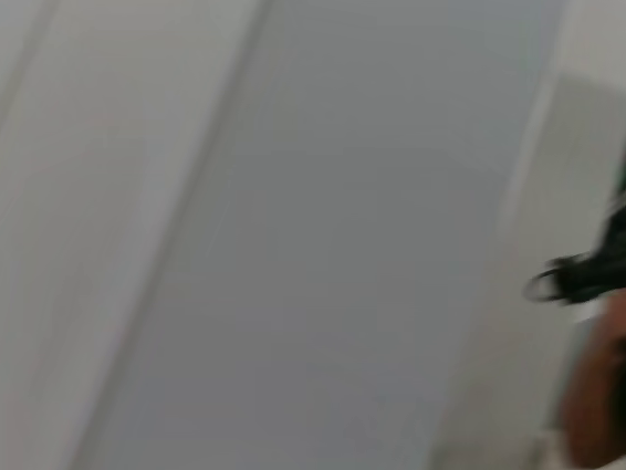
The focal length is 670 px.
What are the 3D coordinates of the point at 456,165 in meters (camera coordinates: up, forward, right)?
(0.081, 0.792, 0.167)

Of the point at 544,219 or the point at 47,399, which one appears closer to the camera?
the point at 47,399

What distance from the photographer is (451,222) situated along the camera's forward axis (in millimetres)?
786

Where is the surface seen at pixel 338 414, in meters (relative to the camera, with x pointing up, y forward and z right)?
(-0.205, 0.769, 0.030)

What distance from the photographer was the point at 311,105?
0.778 metres

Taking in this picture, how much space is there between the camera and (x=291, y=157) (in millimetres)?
778

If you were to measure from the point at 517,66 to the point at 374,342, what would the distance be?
358mm

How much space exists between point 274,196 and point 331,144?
0.088 m

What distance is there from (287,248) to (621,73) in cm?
53.9

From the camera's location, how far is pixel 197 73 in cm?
69.2

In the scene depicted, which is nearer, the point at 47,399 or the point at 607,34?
the point at 47,399

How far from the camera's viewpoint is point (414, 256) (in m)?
0.784

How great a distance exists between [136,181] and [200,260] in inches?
5.54

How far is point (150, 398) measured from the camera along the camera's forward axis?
764 millimetres

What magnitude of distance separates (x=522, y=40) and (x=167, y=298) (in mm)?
506

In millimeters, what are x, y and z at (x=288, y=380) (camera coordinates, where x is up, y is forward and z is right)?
(-168, 772, -29)

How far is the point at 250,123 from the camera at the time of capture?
0.781 metres

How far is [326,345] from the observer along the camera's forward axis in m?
0.776

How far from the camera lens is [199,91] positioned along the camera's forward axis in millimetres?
701

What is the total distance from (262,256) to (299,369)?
5.44 inches
